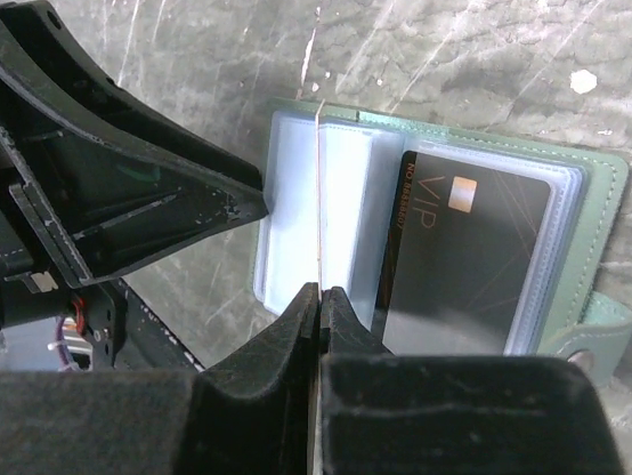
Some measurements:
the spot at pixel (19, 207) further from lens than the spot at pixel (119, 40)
no
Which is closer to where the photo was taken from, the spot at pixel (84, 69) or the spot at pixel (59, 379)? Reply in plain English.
The spot at pixel (59, 379), by the look of it.
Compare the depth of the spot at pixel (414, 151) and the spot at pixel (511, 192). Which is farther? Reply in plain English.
Farther: the spot at pixel (414, 151)
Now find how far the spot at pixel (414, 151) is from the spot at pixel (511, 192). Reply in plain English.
1.6 inches
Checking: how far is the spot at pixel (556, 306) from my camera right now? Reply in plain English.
I'd say 5.6 inches.
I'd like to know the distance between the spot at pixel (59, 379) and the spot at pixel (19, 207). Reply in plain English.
I get 6.6 inches.
